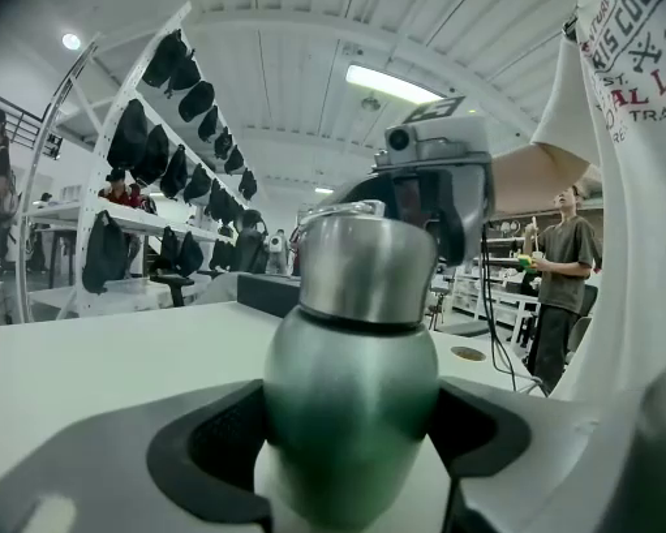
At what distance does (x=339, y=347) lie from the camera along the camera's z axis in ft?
0.240

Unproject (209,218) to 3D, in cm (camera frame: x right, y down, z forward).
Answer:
(-102.3, -41.2, 149.5)

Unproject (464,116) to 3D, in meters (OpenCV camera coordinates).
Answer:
(0.101, -0.122, 0.118)

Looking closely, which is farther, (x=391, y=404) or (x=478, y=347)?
(x=478, y=347)

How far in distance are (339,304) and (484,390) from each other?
8.3 cm

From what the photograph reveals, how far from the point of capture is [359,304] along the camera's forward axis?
7.6 cm

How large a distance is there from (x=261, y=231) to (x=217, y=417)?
3.952ft

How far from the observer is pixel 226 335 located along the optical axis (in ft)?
0.869

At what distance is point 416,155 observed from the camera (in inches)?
5.85

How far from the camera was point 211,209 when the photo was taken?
1.301 metres

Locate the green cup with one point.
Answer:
[351, 399]

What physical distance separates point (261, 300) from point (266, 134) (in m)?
3.271

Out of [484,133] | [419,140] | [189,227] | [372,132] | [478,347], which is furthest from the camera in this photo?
[372,132]

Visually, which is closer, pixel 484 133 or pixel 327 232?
pixel 327 232

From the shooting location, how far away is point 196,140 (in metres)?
1.065

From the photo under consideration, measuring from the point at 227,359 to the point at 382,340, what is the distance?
207 mm

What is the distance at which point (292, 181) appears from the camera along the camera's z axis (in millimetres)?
4297

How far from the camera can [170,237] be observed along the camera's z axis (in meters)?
0.809
